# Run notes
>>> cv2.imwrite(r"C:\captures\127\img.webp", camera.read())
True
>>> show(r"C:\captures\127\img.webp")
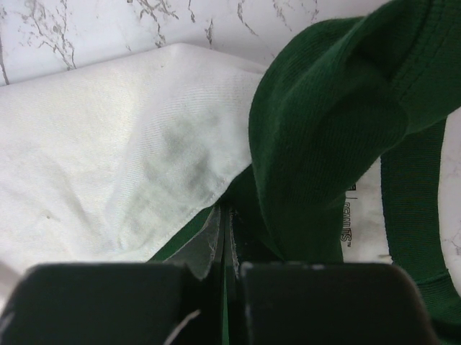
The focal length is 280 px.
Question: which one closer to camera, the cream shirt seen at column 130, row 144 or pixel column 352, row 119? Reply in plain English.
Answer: Of pixel column 352, row 119 and the cream shirt seen at column 130, row 144, the one nearer the lens is pixel column 352, row 119.

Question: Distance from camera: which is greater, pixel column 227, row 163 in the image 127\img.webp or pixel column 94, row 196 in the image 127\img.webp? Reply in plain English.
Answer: Of pixel column 227, row 163 in the image 127\img.webp and pixel column 94, row 196 in the image 127\img.webp, the one with the larger depth is pixel column 94, row 196 in the image 127\img.webp.

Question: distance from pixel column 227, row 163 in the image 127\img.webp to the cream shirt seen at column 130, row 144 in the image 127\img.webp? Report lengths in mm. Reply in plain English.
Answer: Measured in 3D, the distance from pixel column 227, row 163 in the image 127\img.webp to the cream shirt seen at column 130, row 144 in the image 127\img.webp is 52mm.

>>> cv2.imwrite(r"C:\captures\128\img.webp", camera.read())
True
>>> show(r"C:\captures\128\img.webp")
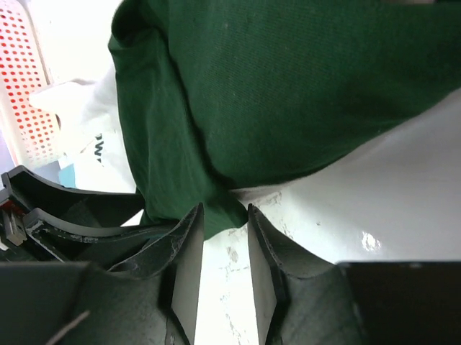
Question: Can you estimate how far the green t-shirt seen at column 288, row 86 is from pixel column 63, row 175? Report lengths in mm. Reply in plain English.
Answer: Pixel column 63, row 175 and the green t-shirt seen at column 288, row 86 are 742mm apart.

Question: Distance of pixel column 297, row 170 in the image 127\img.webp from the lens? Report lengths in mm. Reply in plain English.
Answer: Along the camera's viewing axis, pixel column 297, row 170 in the image 127\img.webp is 108mm out.

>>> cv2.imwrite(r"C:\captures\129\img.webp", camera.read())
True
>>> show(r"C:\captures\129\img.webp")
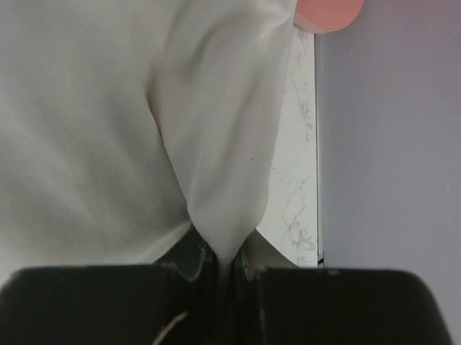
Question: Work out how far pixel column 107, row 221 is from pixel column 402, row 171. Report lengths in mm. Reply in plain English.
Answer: The 3D distance between pixel column 107, row 221 and pixel column 402, row 171 comes to 360mm.

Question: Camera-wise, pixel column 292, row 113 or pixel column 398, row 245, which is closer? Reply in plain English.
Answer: Between pixel column 292, row 113 and pixel column 398, row 245, the lens is nearest to pixel column 292, row 113.

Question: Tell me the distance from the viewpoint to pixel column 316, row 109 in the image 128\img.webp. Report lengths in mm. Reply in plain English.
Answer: Pixel column 316, row 109 in the image 128\img.webp lies at roughly 89mm from the camera.

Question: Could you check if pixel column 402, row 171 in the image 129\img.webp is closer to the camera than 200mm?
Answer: no

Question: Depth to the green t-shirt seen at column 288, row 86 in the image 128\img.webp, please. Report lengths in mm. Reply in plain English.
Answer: The estimated depth of the green t-shirt seen at column 288, row 86 in the image 128\img.webp from the camera is 90mm.

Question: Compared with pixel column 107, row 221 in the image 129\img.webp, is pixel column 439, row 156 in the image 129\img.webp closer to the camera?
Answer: no

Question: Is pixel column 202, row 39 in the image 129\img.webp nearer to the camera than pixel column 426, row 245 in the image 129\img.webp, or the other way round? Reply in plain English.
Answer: Of pixel column 426, row 245 in the image 129\img.webp and pixel column 202, row 39 in the image 129\img.webp, the camera is closer to pixel column 202, row 39 in the image 129\img.webp.

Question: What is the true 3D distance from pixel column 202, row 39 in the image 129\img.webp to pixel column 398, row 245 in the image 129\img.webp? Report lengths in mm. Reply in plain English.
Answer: The Euclidean distance from pixel column 202, row 39 in the image 129\img.webp to pixel column 398, row 245 in the image 129\img.webp measures 387mm.

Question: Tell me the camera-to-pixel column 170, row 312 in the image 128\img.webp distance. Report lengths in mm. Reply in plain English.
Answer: Pixel column 170, row 312 in the image 128\img.webp lies at roughly 63mm from the camera.

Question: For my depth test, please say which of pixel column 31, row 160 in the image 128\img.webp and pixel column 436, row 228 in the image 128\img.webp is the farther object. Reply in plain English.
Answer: As for pixel column 31, row 160 in the image 128\img.webp and pixel column 436, row 228 in the image 128\img.webp, the farther away is pixel column 31, row 160 in the image 128\img.webp.

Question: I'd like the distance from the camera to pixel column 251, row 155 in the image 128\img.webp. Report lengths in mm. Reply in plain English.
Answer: Pixel column 251, row 155 in the image 128\img.webp appears at a camera distance of 118mm.

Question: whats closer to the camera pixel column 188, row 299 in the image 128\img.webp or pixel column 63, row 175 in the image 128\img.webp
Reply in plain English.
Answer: Between pixel column 188, row 299 in the image 128\img.webp and pixel column 63, row 175 in the image 128\img.webp, the one more in the foreground is pixel column 188, row 299 in the image 128\img.webp.

